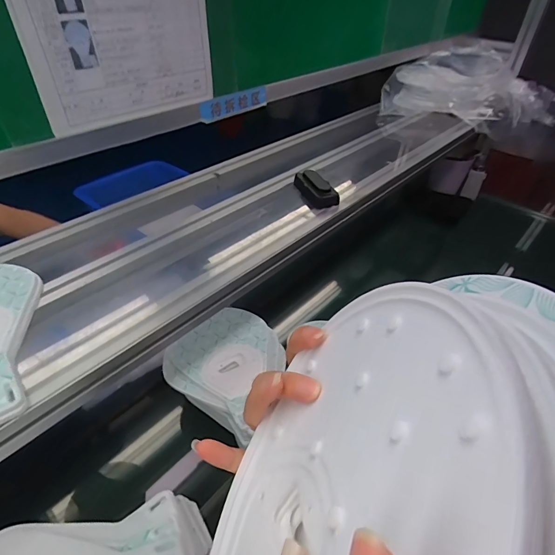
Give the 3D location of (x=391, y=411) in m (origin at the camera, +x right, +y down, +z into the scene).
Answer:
(0.044, 0.051, 0.140)

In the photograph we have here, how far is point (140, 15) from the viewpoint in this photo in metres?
0.39

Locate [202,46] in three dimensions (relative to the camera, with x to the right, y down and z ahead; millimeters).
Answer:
(-94, -290, 456)

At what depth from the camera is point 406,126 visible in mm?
1038

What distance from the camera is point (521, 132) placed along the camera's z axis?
3.309 feet

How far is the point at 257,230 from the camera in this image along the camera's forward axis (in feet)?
2.17

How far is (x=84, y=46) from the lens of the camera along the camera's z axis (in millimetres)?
366

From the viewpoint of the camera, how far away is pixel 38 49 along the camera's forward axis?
339 mm

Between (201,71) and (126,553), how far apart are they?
556 millimetres

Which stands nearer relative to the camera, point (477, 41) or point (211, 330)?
point (211, 330)

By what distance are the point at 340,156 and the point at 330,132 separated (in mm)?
88

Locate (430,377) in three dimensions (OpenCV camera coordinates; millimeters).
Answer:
(54, 35, 128)

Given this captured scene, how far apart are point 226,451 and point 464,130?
1025mm

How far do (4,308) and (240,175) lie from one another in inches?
19.84

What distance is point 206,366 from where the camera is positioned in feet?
2.06

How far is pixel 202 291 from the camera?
0.49 m

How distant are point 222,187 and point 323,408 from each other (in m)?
0.64

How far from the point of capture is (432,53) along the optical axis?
93.3cm

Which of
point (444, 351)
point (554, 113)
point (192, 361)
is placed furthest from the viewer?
point (554, 113)

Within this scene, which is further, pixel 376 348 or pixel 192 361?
pixel 192 361

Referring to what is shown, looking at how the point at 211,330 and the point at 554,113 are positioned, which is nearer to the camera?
the point at 211,330

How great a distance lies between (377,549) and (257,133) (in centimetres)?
145.8

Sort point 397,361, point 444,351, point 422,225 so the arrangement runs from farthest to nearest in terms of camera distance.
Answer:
point 422,225
point 397,361
point 444,351
